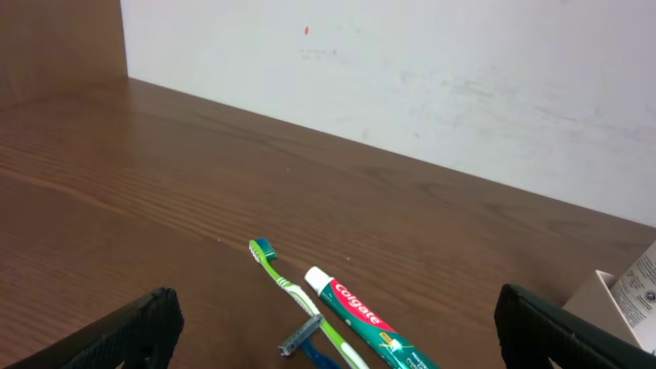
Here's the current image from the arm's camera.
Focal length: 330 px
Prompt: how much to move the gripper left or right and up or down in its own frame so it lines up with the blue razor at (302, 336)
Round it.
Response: The alignment correction needed for the blue razor at (302, 336) in the gripper frame is 1 inch left and 6 inches down.

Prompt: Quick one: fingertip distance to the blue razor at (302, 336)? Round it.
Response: Distance from the claw tips to the blue razor at (302, 336) is estimated at 7 inches.

